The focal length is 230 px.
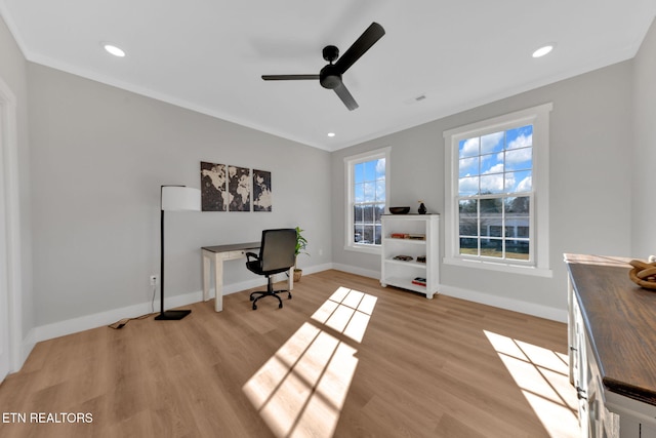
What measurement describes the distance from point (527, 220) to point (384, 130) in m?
2.46

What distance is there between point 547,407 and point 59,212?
427 centimetres

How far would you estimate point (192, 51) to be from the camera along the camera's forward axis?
2139 mm

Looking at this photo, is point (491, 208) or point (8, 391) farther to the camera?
point (491, 208)

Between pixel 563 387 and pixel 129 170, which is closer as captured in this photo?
pixel 563 387

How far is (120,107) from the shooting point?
259 cm

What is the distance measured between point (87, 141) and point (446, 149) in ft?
14.1

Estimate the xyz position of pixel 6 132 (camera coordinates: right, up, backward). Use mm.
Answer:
(-2397, 642, -1723)

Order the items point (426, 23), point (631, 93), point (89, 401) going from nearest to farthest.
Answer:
point (89, 401) → point (426, 23) → point (631, 93)

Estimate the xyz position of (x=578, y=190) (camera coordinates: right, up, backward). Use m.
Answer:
(2.62, 0.30, -2.41)

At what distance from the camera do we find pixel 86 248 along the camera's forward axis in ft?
7.91

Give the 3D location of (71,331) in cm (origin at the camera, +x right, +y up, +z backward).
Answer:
(-257, -113, -231)

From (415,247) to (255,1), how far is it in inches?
141

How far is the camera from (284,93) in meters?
2.84

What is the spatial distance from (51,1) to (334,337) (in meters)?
3.44

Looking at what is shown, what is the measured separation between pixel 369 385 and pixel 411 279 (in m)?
2.42

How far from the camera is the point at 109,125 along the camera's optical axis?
252 centimetres

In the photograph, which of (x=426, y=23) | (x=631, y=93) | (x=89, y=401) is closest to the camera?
(x=89, y=401)

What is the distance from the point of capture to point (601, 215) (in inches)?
91.0

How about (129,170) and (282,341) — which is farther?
(129,170)

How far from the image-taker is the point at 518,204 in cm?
282

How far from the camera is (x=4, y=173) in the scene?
5.58 ft

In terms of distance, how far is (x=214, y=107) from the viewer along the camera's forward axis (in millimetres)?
3182
